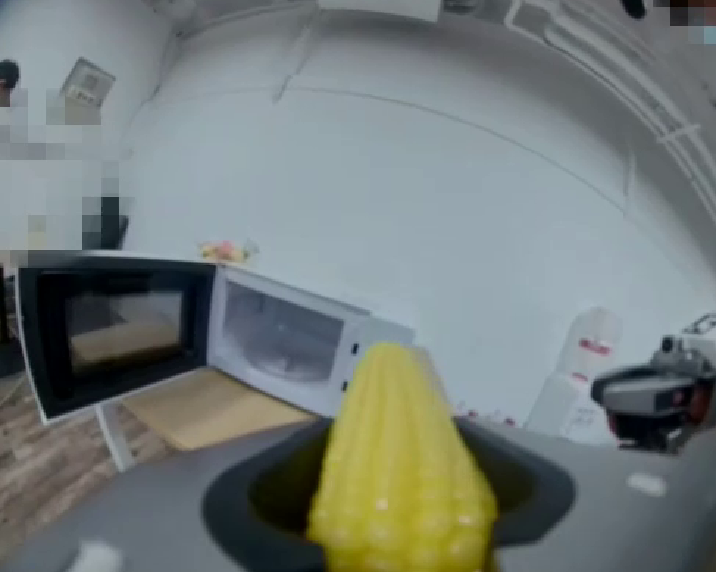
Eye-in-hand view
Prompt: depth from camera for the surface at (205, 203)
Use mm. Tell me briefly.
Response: 1405 millimeters from the camera.

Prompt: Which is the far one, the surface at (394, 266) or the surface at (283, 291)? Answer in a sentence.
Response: The surface at (394, 266) sits farther back.

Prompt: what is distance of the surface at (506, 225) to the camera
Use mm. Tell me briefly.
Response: Roughly 1091 millimeters from the viewpoint.

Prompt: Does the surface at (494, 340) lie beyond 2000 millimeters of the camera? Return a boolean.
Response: false

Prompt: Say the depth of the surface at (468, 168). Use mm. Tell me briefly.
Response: Approximately 1126 millimeters.

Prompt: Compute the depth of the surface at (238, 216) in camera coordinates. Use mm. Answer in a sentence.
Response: The surface at (238, 216) sits about 1352 millimeters away.

